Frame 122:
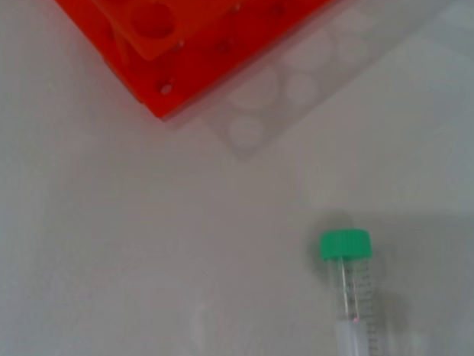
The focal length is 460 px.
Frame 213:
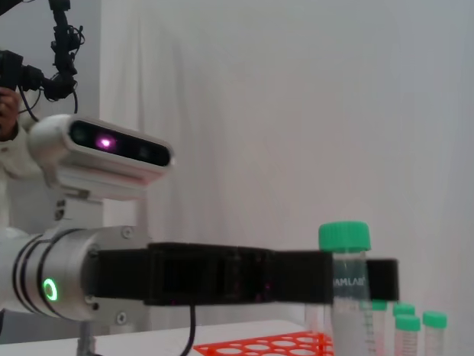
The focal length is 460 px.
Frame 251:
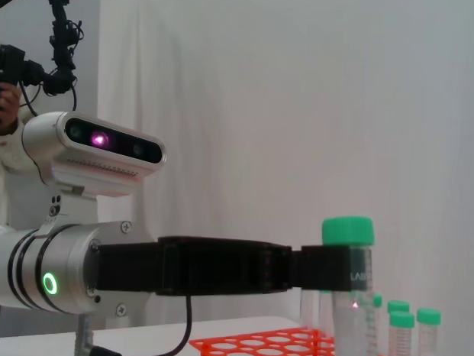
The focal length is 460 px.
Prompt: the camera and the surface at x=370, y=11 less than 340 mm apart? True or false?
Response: False

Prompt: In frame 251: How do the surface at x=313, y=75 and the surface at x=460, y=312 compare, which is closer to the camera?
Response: surface at x=460, y=312

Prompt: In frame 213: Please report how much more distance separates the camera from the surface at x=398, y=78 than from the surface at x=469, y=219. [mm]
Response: 95

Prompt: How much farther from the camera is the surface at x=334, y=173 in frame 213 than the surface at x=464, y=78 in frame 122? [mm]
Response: 506

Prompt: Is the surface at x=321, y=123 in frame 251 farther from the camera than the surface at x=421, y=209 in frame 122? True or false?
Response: True

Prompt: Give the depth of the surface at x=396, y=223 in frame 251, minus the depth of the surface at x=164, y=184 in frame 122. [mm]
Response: 432

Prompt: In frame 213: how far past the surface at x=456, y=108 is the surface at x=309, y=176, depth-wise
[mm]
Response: 219

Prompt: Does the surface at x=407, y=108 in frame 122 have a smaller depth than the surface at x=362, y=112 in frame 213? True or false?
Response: True

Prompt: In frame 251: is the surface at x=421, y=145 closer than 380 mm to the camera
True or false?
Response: False

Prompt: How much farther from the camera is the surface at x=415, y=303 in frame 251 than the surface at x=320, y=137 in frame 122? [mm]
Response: 390

